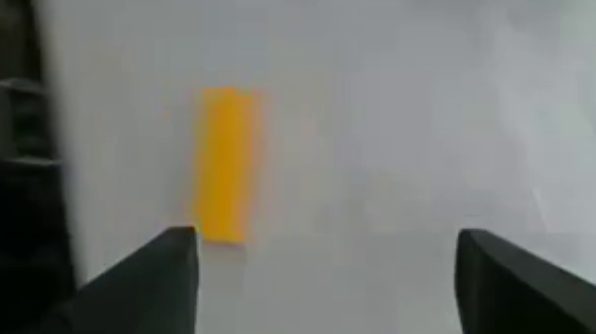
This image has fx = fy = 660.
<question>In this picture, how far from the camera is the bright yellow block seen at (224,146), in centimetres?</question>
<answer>34.2 cm</answer>
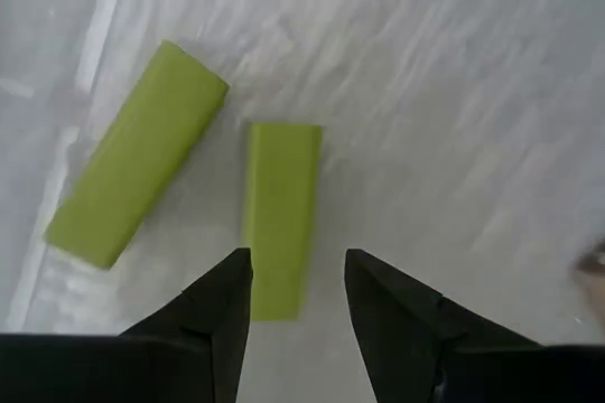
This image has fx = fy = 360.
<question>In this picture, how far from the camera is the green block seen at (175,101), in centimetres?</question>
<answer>11.2 cm</answer>
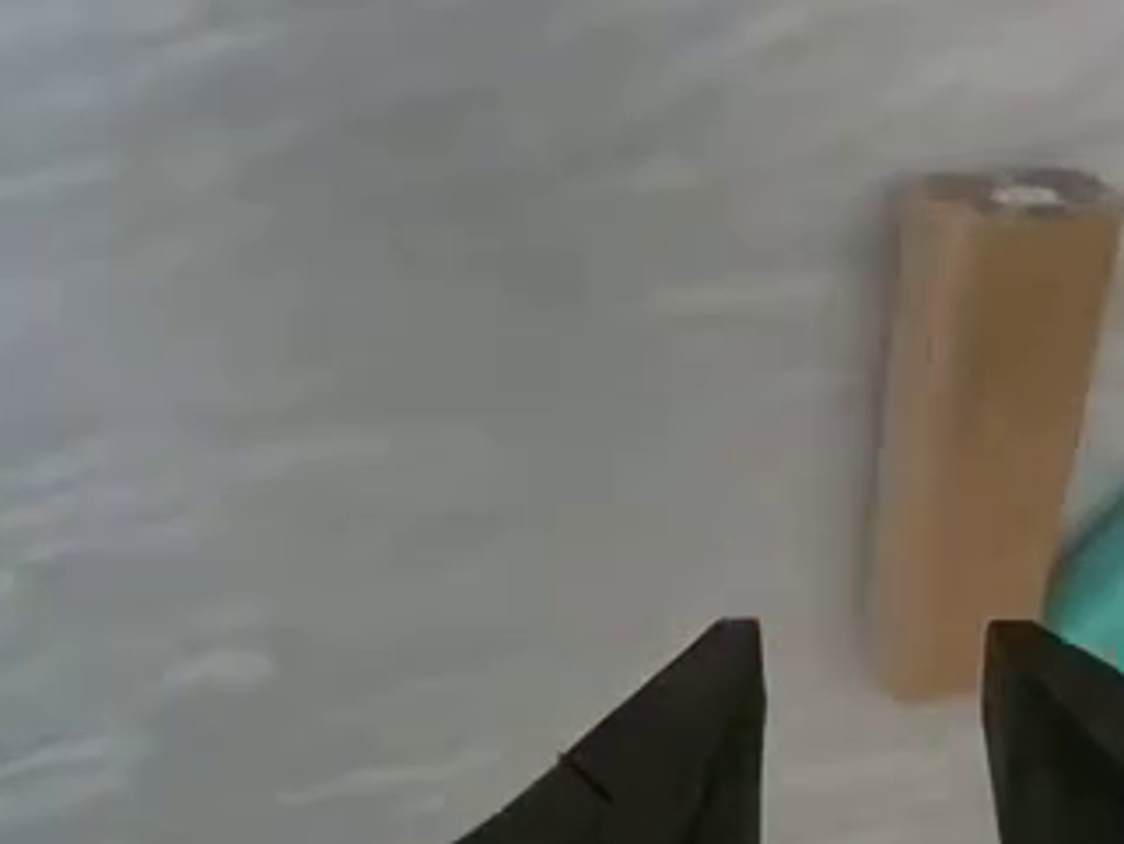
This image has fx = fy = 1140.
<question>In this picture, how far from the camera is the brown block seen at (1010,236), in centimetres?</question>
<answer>12.8 cm</answer>
